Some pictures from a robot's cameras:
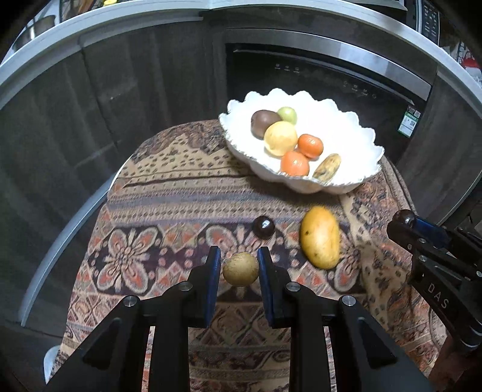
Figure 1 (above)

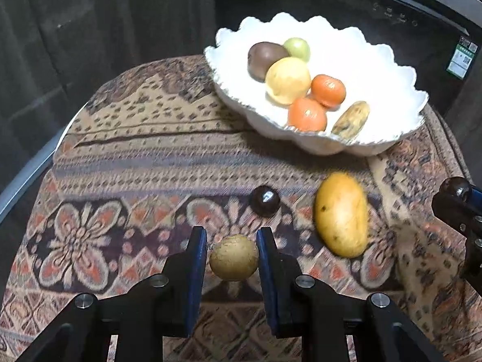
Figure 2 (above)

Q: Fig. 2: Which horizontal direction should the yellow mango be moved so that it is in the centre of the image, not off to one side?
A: Left
